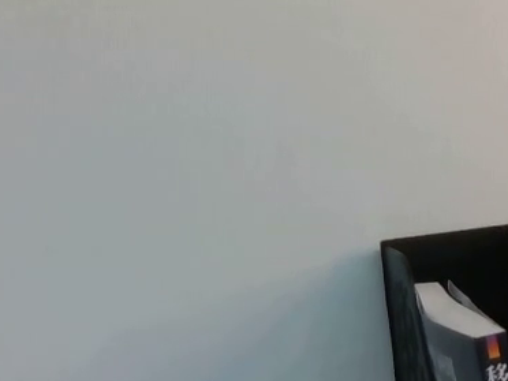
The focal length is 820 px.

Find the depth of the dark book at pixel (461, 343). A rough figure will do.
Approximately 385 mm.

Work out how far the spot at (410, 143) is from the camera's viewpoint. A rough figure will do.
Approximately 602 mm.

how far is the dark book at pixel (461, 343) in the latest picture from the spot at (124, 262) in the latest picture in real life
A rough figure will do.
Approximately 284 mm.

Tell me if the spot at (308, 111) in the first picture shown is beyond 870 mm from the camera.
No.

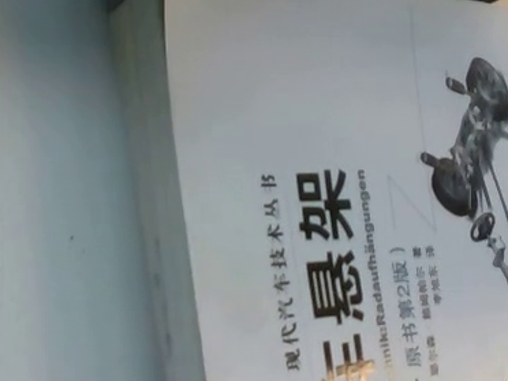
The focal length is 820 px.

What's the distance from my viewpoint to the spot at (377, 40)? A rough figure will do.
Approximately 324 mm.

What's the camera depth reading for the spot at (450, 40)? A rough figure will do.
Approximately 350 mm.

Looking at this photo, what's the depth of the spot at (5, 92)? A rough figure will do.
Approximately 270 mm.

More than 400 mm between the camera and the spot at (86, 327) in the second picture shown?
No.

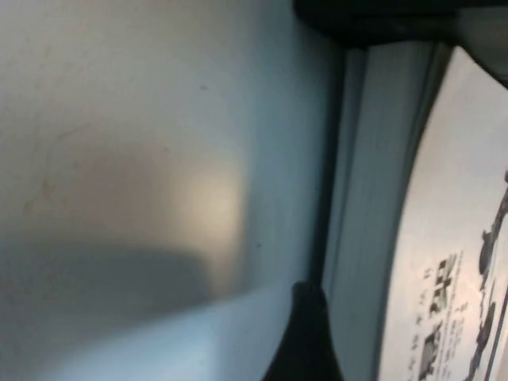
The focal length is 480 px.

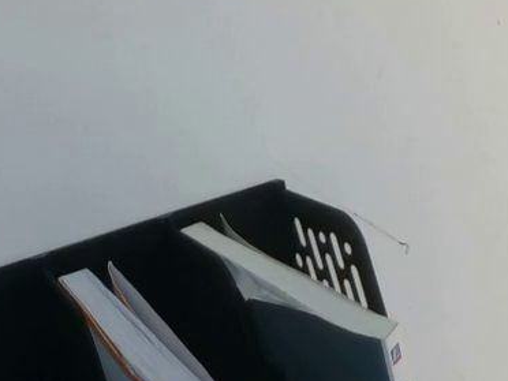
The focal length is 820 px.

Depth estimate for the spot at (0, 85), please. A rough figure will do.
Approximately 460 mm.

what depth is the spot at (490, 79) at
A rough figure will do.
Approximately 618 mm.

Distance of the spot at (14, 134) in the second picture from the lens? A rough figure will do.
Approximately 267 mm.

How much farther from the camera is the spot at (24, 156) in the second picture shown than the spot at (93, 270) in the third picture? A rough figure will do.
159 mm.

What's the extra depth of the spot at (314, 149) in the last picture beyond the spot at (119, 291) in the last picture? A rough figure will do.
Approximately 98 mm.

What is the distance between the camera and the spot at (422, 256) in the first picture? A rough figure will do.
Approximately 572 mm.

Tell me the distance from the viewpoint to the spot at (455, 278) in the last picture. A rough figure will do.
Approximately 653 mm.

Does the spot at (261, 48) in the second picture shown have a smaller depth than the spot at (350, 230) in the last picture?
Yes.

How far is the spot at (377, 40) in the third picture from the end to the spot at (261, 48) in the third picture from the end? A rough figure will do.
Approximately 57 mm.

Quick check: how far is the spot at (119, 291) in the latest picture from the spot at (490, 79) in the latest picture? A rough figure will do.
Approximately 320 mm.

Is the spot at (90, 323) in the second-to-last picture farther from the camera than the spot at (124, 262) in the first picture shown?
No.

